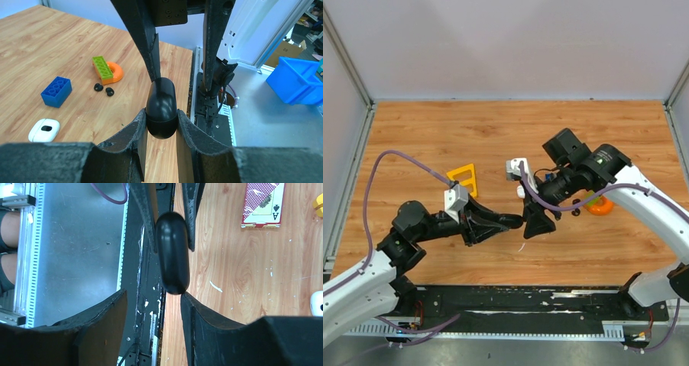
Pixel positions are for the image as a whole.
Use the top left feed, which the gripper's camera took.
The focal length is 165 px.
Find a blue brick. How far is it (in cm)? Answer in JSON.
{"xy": [56, 91], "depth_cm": 37.9}
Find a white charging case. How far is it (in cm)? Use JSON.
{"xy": [43, 130], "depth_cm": 32.1}
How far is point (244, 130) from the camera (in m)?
0.47
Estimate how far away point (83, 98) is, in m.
0.43
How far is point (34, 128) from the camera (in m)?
0.32
